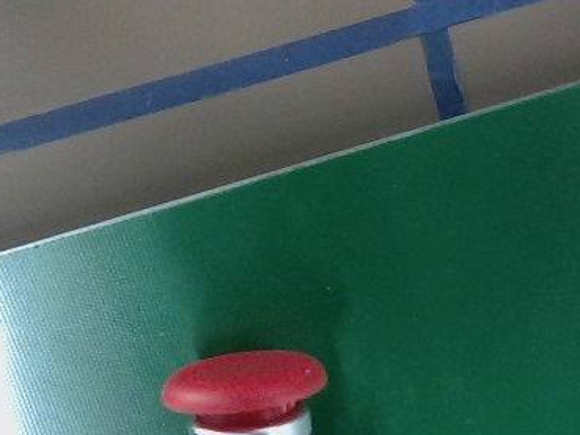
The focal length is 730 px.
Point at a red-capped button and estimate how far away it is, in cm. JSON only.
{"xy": [236, 391], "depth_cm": 16.2}
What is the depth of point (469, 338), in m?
0.19
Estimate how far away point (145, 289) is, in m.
0.18
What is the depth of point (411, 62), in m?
0.25
